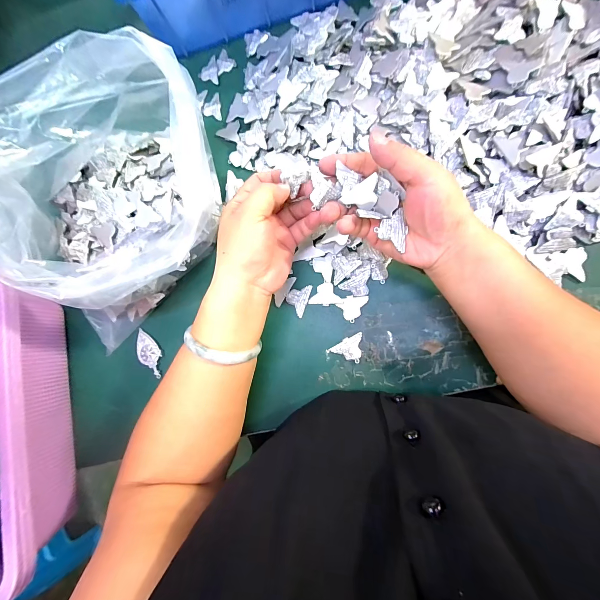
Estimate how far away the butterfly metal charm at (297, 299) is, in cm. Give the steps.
Edge pixels: (311, 285), (298, 317)
Physical size ≈ 3.7 cm
Size in the image = sqrt((311 - 298)^2 + (317 - 285)^2) = 35 px
Focal length ≈ 280 px
Depth = focal length * physical size / size in the image = 280 * 3.7 / 35 = 29.6 cm
